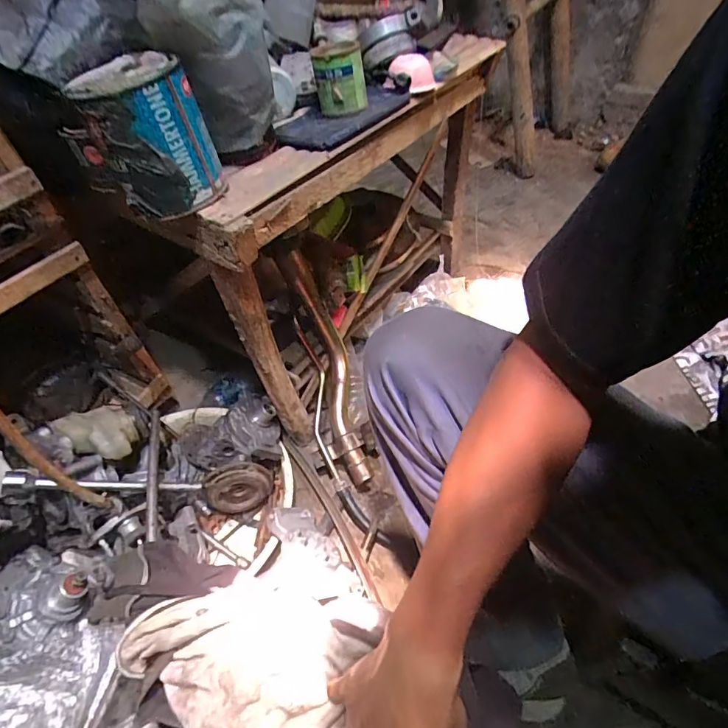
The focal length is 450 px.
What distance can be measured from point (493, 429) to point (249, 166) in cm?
42.9

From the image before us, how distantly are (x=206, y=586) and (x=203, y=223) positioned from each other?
1.438 feet

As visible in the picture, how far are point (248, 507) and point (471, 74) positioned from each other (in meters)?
0.834

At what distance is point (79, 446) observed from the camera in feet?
2.411

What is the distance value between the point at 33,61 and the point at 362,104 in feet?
1.244

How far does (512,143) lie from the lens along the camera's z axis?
150.3 centimetres

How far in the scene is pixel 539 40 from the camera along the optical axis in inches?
55.81

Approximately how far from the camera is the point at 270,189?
52.3 centimetres

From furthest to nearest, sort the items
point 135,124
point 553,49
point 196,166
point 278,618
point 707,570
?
point 553,49 > point 278,618 > point 196,166 > point 135,124 > point 707,570

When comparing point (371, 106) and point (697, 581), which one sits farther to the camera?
point (371, 106)

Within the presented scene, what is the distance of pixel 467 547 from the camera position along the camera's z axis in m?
0.320

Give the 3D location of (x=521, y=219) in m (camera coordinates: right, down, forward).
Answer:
(0.431, -0.396, 1.245)

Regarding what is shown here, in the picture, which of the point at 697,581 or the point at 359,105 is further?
the point at 359,105

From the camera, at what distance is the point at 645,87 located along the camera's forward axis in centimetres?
145.8

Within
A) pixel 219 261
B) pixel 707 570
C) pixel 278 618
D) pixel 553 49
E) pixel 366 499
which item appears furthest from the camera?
pixel 553 49

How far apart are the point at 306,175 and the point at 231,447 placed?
446mm

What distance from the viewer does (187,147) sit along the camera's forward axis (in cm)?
45.1

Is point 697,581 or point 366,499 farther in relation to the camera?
point 366,499

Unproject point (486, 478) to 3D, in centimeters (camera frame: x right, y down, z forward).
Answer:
(8.9, 8.3, 32.9)

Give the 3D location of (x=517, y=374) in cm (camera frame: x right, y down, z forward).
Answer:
(11.7, 0.8, 34.6)

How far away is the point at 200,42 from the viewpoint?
458 mm

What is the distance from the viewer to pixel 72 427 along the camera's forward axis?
745mm

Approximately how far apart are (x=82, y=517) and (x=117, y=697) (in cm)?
24.7
